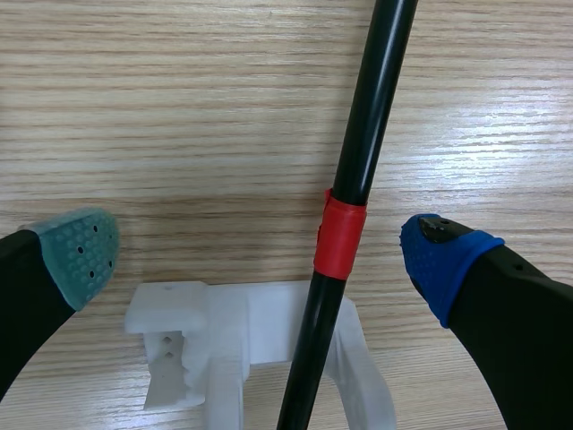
Prompt: Which is the closer of the two, the surface at 113,67 or the surface at 47,356?
1: the surface at 47,356 2: the surface at 113,67
Response: 2

Prompt: Measure how far the surface at 47,356 and the surface at 312,78 are from each other.
1: 43.8 centimeters 2: 16.1 centimeters 3: 26.6 centimeters
Response: 2

Prompt: How far does the surface at 156,337 sit from the surface at 221,305?
1: 12.8 centimeters 2: 5.2 centimeters 3: 3.3 centimeters 4: 8.2 centimeters
Response: 3

Prompt: Calculate the distance from the surface at 48,98 to the surface at 113,67.
1: 1.2 centimeters 2: 2.4 centimeters
Response: 2

Prompt: What's the distance to the surface at 228,374 from the camera position?
1: 18.6 centimeters 2: 12.0 centimeters
Response: 2

